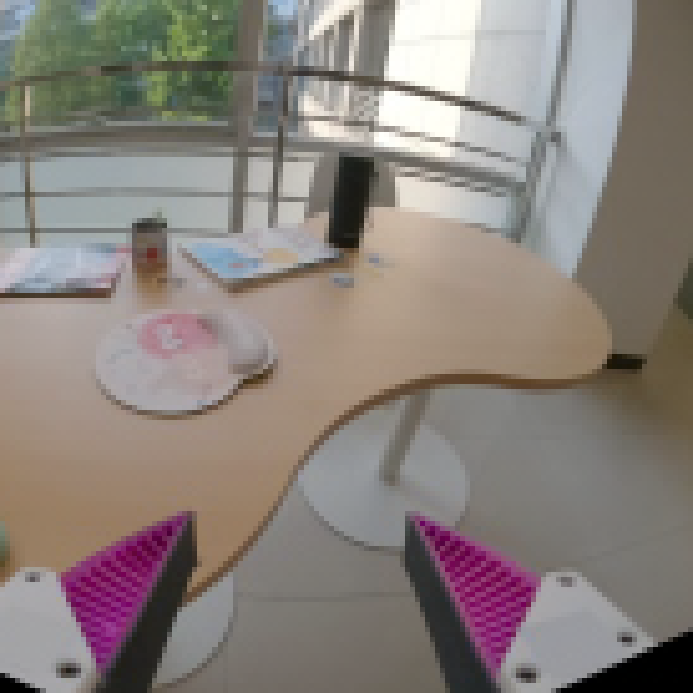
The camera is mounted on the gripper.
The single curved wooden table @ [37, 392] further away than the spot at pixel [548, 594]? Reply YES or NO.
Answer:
YES.
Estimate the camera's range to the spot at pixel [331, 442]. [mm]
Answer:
The camera is 1477 mm from the spot at pixel [331, 442].
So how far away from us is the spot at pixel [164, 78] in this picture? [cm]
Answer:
Roughly 165.4 cm.
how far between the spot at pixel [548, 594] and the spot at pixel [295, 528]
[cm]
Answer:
Roughly 121.1 cm.
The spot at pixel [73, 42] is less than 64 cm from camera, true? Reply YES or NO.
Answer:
NO.
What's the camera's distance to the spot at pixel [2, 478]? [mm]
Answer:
Estimated at 347 mm.
